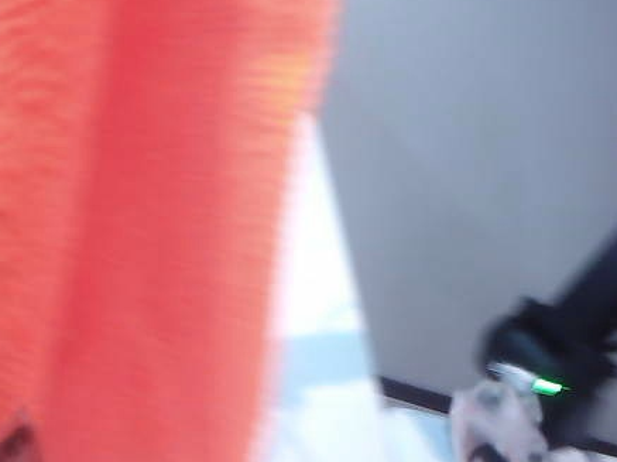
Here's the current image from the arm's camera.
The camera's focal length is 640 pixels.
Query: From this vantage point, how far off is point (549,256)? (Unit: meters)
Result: The distance between the lens and point (549,256) is 1.149 meters.
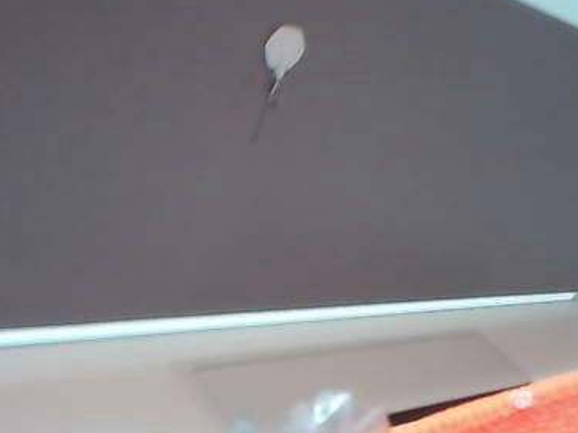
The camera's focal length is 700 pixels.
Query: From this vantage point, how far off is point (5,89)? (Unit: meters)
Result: The distance between the lens and point (5,89) is 0.386 meters.
